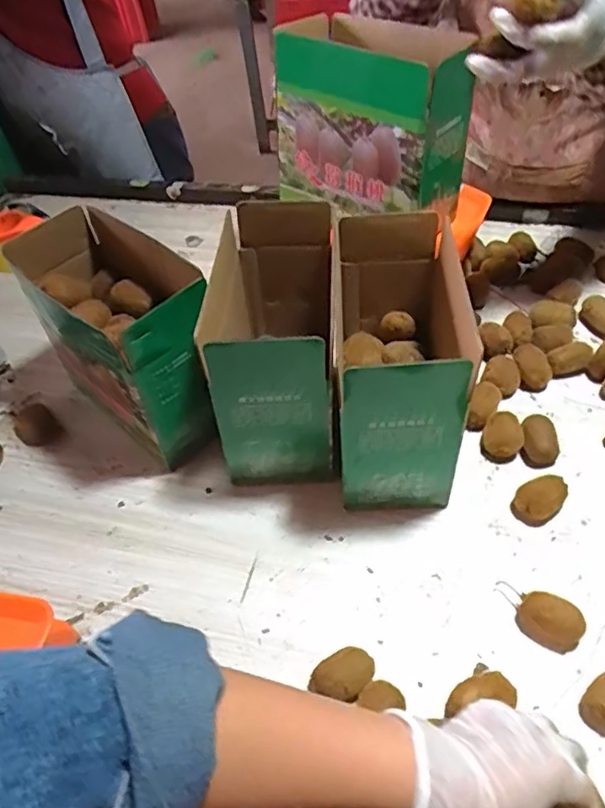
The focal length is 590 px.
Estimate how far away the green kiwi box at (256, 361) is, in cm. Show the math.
Opposite edges: (261, 202), (267, 483)
Real size ≈ 32.6 cm
Size in the image = √((267 − 261)² + (483 − 202)²) = 281 px
Distance from the camera = focal length × real size / size in the image = 590 × 32.6 / 281 = 68.4 cm
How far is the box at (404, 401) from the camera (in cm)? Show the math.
Opposite edges: (402, 214), (415, 506)
Real size ≈ 32.9 cm
Size in the image = √((415 − 402)² + (506 − 214)²) = 292 px
Distance from the camera = focal length × real size / size in the image = 590 × 32.9 / 292 = 66.5 cm
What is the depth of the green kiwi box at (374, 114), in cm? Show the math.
Opposite edges: (373, 19), (373, 214)
Real size ≈ 24.4 cm
Size in the image = 214 − 19 = 195 px
Distance from the camera = focal length × real size / size in the image = 590 × 24.4 / 195 = 73.8 cm
